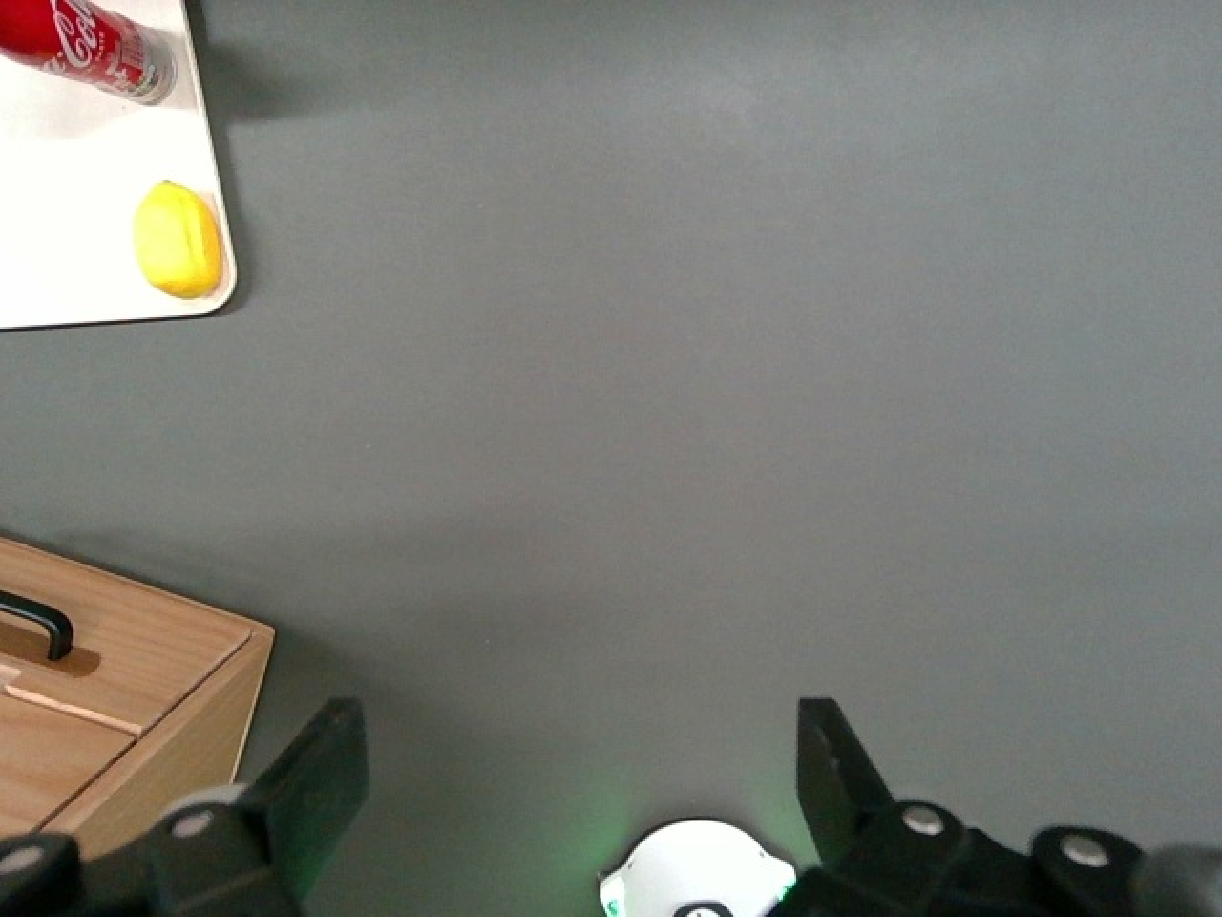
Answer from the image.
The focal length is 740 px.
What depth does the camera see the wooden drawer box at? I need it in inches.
20.2 inches

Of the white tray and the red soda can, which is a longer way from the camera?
The white tray

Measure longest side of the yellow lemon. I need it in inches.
3.2 inches

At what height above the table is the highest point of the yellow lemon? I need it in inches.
1.5 inches

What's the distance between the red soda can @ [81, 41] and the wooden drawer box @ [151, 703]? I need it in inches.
17.3 inches

